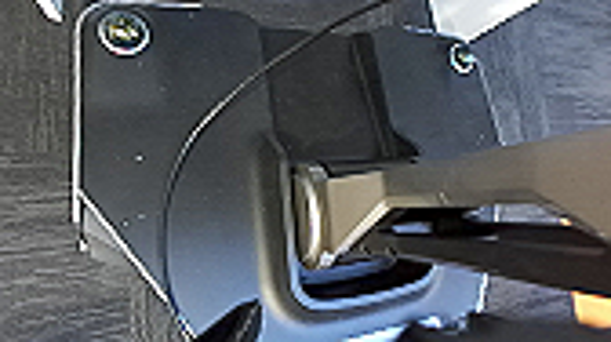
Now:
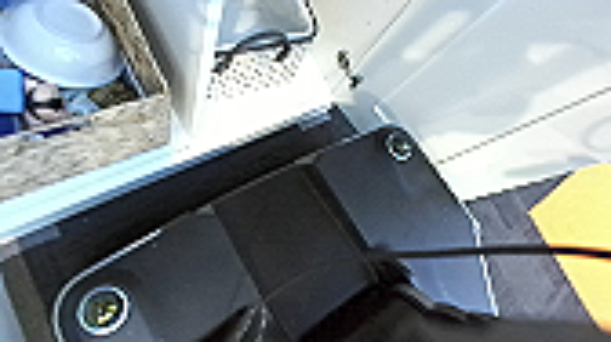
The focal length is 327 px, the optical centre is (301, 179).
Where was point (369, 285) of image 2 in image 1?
[374, 161]
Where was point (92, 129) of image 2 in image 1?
out of view
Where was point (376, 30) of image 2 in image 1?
out of view
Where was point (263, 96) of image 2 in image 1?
out of view
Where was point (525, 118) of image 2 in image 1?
out of view
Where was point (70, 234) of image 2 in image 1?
hidden
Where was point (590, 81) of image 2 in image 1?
out of view
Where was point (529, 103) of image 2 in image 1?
out of view
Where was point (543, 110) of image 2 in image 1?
out of view
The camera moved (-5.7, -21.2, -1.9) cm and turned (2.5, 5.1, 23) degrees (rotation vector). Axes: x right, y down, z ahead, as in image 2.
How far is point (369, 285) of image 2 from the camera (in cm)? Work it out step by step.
Same point in image 1: (374, 161)
Lens distortion: small
Without the rotation = (374, 161) rotated by (-2.5, -5.1, -23) degrees = (335, 154)
Parallax in y = 154 - 285 = -131 px
Pixels from centre = 154 - 179 = -25 px
Depth = (focal length * move down - pixels from centre * move ahead) / parallax = (327 * (-21.2) - (-25) * (-1.9)) / (-131) = (-6932.4 - 47.5) / (-131) = -6979.9 / (-131) = 53.3 cm
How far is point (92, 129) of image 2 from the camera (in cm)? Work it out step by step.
Same point in image 1: out of view, so can't triangulate
Estimated depth ≈ 46.5 cm
